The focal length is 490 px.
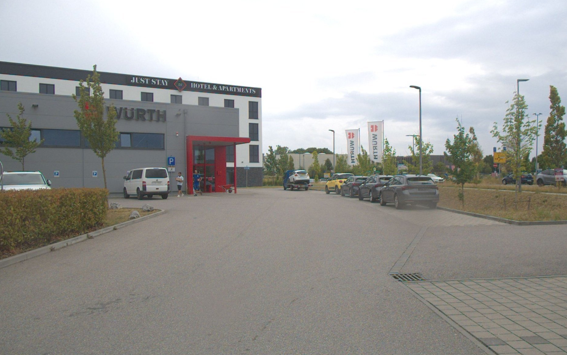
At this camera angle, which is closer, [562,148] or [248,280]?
[248,280]

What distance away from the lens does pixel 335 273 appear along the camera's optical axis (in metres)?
7.68

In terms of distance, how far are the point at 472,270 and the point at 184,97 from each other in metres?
65.6

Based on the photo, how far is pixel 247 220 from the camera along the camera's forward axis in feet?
54.5

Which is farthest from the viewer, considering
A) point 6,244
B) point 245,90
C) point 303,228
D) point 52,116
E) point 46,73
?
point 245,90

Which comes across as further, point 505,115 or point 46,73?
point 46,73

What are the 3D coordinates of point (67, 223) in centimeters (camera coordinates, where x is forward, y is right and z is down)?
(1158, -505, 102)

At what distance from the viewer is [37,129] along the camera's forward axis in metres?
33.2

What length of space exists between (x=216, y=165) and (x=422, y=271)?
37543 millimetres

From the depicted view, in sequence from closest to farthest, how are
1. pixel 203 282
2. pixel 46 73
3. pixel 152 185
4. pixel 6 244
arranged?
pixel 203 282 → pixel 6 244 → pixel 152 185 → pixel 46 73

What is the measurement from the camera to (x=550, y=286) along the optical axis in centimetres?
667

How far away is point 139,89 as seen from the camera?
6643 centimetres

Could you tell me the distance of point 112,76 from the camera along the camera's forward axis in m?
64.5

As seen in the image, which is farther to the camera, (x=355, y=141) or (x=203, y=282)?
(x=355, y=141)

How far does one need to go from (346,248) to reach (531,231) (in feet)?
17.3

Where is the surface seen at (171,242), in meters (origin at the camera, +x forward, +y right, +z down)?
(11.46, -2.60, 1.44)

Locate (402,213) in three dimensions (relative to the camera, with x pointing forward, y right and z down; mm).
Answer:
(19124, 4613, 1326)

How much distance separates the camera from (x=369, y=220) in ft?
52.9

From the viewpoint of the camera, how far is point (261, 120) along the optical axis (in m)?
76.5

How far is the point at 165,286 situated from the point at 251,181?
6866 cm

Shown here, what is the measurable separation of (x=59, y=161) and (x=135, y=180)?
229 inches

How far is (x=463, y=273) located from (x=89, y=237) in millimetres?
8789

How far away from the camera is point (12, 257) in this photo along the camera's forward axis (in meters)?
8.69
